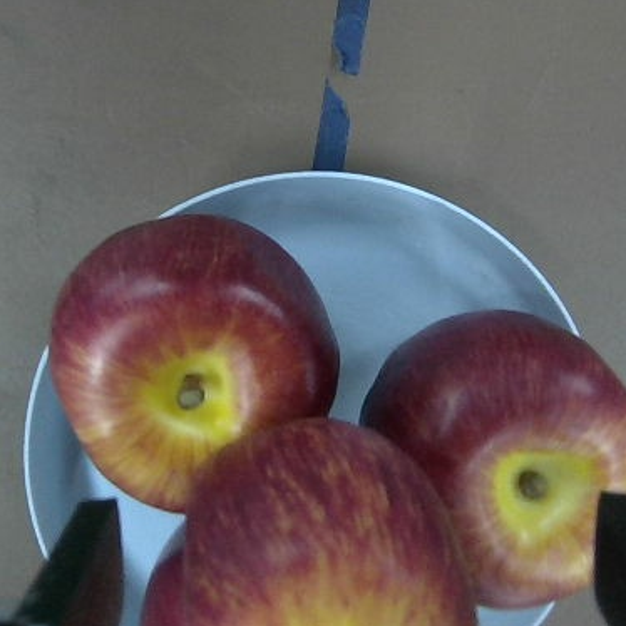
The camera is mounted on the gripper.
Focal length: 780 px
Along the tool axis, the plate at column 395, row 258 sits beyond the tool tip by 9.3cm.
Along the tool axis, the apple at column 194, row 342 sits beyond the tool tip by 3.0cm.
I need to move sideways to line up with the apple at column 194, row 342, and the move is 3.6cm to the left.
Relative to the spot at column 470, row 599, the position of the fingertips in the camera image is higher.
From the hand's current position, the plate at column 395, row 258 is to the right.
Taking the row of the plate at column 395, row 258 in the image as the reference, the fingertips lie below it.
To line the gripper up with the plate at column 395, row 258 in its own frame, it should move 2.0cm to the right and 4.0cm up.
